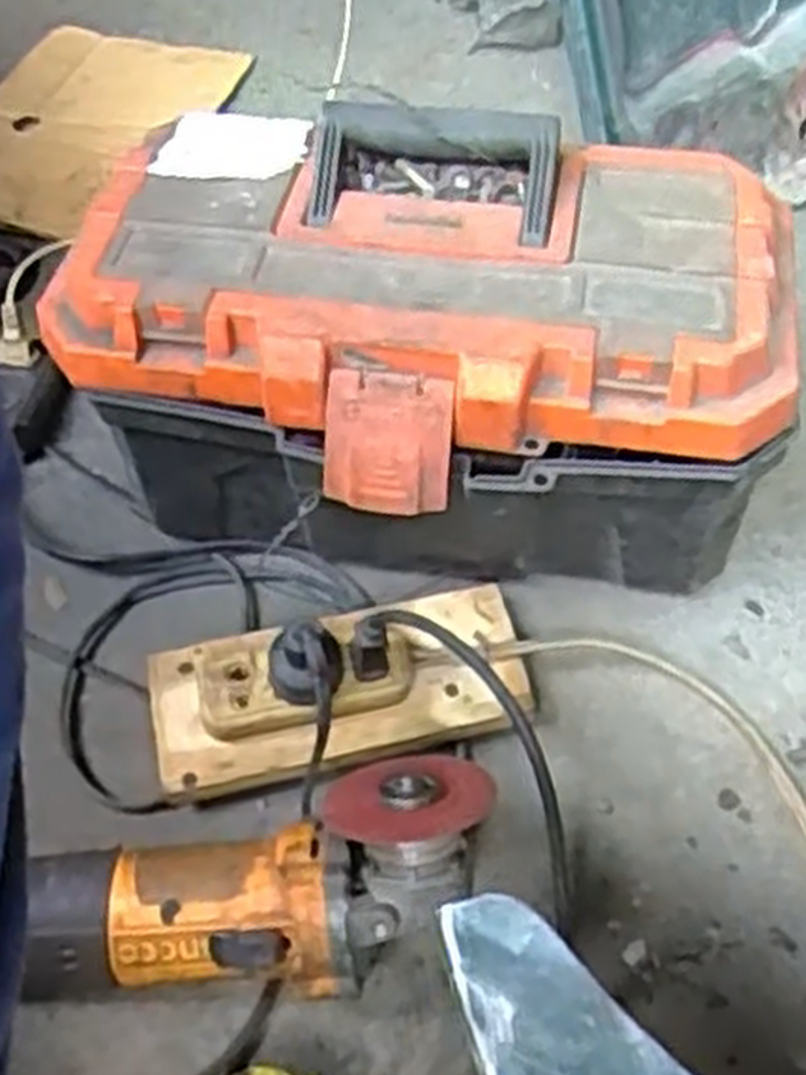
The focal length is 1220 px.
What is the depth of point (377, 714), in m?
0.62
